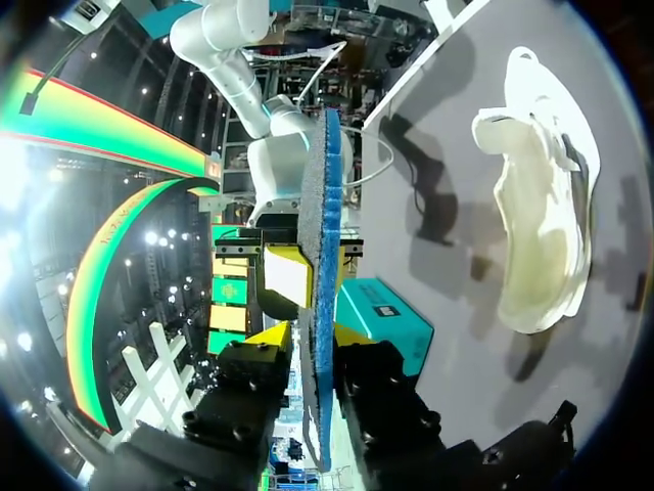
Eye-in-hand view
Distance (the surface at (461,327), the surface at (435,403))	7.3 inches
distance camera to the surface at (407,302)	20.0 inches
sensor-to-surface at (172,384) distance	129.8 inches
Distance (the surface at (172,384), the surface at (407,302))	215.4 inches
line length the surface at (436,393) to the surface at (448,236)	12.7 inches
